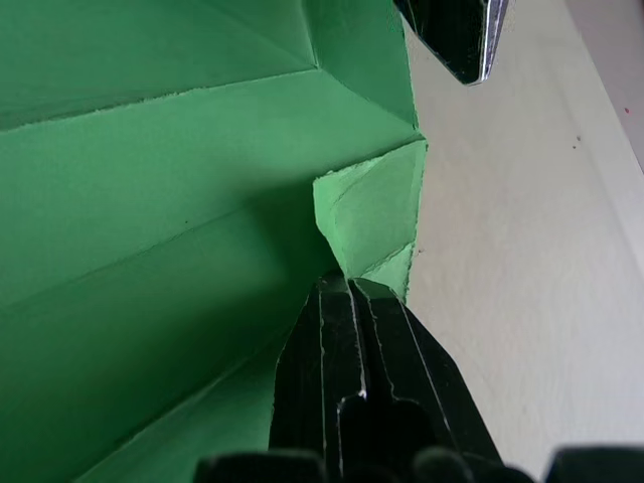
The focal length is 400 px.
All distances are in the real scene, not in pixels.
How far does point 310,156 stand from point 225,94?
29 millimetres

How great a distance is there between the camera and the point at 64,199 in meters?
0.08

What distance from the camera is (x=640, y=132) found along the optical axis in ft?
0.83

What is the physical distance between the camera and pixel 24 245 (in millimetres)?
76

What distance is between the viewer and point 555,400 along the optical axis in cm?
14.0

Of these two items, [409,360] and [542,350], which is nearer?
[409,360]

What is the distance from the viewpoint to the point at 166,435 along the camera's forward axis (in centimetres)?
7.5

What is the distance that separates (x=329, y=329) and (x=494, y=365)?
0.285ft

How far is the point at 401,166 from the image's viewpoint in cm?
12.6

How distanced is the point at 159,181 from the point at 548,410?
0.480 feet

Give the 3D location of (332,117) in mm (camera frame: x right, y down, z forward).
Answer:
(3, -39, 124)

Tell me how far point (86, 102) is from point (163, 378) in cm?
6.4

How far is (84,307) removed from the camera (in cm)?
7.8

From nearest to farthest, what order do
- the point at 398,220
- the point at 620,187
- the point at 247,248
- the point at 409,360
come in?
the point at 409,360
the point at 247,248
the point at 398,220
the point at 620,187

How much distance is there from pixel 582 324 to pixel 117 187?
17.8cm

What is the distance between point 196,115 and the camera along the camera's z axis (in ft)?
0.33

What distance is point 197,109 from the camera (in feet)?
0.33

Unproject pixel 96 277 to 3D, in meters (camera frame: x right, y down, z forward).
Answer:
(-0.047, 0.007, 0.080)

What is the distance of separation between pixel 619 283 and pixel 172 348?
204mm

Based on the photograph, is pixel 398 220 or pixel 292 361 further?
pixel 398 220

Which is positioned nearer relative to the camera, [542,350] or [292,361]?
[292,361]

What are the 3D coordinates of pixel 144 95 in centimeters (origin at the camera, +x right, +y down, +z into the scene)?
(-4.4, -3.6, 9.5)

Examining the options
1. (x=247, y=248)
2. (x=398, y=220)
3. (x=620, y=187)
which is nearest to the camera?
(x=247, y=248)
